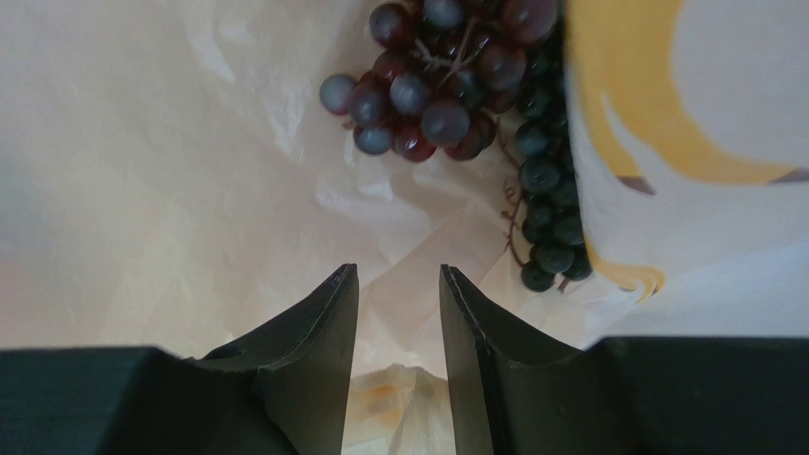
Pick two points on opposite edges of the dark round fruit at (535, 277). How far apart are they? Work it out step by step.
Actual span ≈ 2.1 cm
Opposite edges: (522, 269), (550, 287)
Apparent span = √((550 - 522)² + (287 - 269)²) = 33 px
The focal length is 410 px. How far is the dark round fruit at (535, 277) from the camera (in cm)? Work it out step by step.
Distance = focal length · actual span / apparent span = 410 · 2.1 / 33 = 26.1 cm
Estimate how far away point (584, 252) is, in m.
0.251
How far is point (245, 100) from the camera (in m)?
0.215
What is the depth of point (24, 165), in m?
0.216
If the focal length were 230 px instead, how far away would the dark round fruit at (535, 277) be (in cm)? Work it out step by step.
Distance = focal length · actual span / apparent span = 230 · 2.1 / 33 = 14.6 cm
